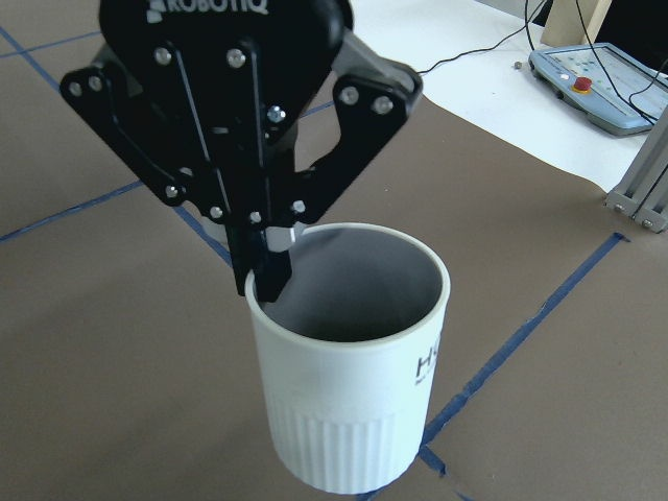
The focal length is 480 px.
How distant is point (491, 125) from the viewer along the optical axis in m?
0.86

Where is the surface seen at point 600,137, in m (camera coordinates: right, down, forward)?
(0.469, -0.198, 0.852)

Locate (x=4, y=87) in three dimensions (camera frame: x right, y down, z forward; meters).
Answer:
(-0.457, -0.224, 0.663)

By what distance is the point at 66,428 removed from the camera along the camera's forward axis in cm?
34.8

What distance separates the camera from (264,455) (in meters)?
0.34

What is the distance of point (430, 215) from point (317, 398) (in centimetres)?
36.5

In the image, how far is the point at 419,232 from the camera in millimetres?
512

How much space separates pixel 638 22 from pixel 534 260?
38.65 inches

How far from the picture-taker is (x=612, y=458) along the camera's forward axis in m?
0.36

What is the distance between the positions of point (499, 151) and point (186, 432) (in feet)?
1.61

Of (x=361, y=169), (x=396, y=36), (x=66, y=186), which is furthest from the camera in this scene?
(x=396, y=36)

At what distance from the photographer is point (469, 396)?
385mm

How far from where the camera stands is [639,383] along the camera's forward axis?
0.40m

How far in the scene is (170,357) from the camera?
39.3 cm

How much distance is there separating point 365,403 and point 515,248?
0.36 metres

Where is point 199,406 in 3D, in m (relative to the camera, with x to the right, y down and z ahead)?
(-0.103, 0.120, 0.366)

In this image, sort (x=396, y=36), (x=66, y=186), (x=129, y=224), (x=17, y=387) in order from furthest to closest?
(x=396, y=36) > (x=66, y=186) > (x=129, y=224) > (x=17, y=387)

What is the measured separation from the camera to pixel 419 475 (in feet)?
1.12

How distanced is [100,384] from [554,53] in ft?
3.41

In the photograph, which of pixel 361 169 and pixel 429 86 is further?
pixel 429 86

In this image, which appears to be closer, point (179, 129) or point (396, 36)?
point (179, 129)

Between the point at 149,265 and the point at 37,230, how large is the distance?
128 millimetres

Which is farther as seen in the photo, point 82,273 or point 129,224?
point 129,224
